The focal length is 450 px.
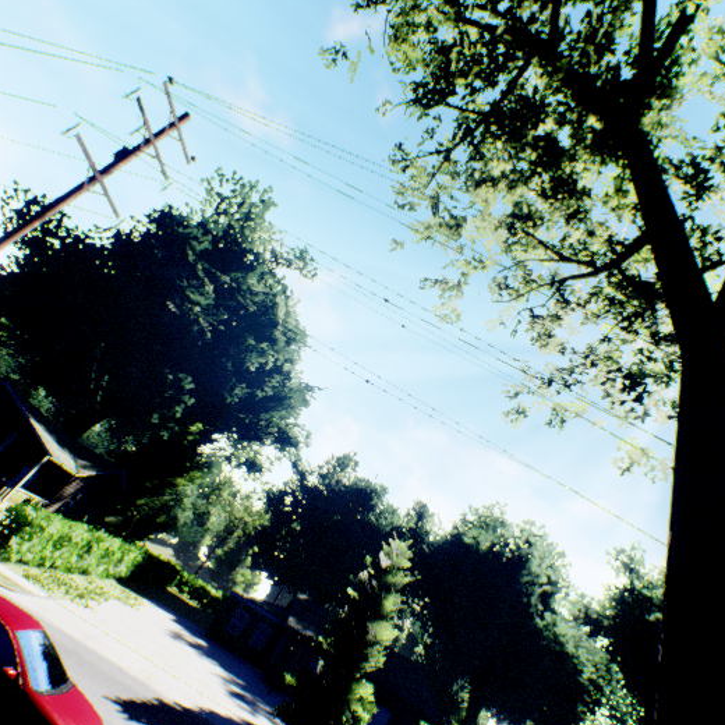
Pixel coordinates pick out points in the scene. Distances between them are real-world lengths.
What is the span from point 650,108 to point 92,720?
14.8 m

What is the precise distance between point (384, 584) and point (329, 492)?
35.5 meters

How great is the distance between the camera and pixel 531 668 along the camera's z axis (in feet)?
113

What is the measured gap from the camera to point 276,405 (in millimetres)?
51810

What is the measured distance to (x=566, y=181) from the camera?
39.4 ft

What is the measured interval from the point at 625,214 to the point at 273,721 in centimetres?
2392

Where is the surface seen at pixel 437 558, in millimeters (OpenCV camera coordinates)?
(7658, 20105, 44449)

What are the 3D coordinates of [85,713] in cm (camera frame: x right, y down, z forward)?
(-444, 564, 702)

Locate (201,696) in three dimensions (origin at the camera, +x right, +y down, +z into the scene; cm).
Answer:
(-599, 1246, 1620)

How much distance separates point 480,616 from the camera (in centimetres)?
3490

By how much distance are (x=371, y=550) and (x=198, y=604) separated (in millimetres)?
23161

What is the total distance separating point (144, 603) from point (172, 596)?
1744 centimetres

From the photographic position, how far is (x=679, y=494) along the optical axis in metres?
4.11

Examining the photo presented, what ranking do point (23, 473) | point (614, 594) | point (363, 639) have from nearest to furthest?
point (363, 639)
point (23, 473)
point (614, 594)

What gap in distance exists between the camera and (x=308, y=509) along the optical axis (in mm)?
57981

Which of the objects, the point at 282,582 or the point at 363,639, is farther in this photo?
the point at 282,582

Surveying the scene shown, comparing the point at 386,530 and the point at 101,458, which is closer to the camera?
the point at 101,458

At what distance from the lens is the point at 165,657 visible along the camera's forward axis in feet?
61.9

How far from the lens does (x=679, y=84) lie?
27.8 ft

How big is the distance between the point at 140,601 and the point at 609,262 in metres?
33.8

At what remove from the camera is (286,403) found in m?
50.8

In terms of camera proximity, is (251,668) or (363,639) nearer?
(363,639)

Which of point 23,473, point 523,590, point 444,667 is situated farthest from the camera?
point 444,667
